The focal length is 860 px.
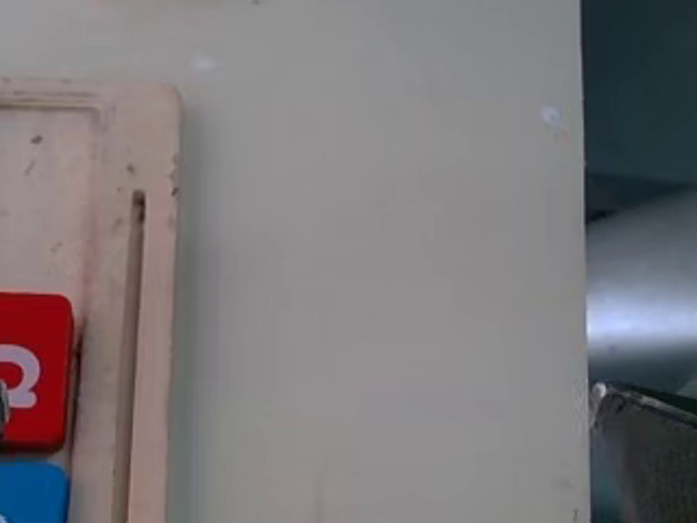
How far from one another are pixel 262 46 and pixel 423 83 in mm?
40

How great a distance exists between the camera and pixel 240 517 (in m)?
0.159

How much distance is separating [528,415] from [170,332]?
75mm

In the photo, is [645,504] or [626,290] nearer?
[645,504]

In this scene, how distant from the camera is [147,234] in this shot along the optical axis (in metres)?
0.181

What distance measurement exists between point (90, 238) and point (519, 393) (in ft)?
0.316

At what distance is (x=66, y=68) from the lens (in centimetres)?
20.5

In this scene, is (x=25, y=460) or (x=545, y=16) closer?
(x=25, y=460)

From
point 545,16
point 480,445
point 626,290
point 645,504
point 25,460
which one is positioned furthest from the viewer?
point 626,290

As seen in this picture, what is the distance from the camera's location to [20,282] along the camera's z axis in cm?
17.5

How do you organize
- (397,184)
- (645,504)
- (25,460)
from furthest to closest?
(397,184)
(25,460)
(645,504)

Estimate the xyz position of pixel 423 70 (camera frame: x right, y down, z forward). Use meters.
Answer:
(0.018, -0.046, 0.222)

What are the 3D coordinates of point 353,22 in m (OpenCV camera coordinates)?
(0.001, -0.060, 0.226)

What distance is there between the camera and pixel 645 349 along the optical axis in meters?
0.412

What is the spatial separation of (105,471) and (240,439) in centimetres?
2.8

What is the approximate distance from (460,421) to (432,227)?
46 mm

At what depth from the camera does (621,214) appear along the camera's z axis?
44.4 centimetres

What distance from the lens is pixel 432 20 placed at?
23.0 cm

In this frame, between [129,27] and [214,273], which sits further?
[129,27]

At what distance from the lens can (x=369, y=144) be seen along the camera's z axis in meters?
0.207

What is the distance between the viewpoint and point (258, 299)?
18.2 centimetres

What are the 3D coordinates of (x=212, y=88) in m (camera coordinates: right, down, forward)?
(-0.033, -0.041, 0.208)

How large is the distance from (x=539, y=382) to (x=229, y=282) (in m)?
0.068
